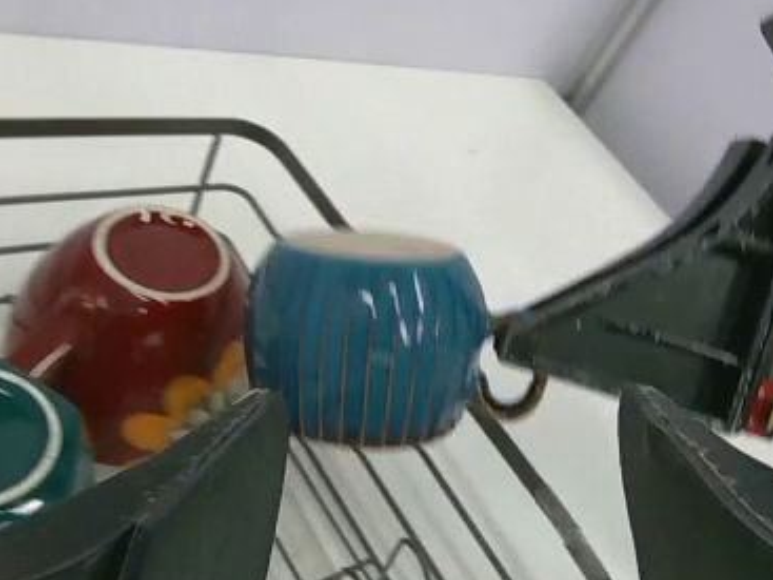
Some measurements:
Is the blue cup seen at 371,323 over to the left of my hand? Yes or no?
Yes.
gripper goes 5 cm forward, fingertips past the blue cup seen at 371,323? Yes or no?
No.
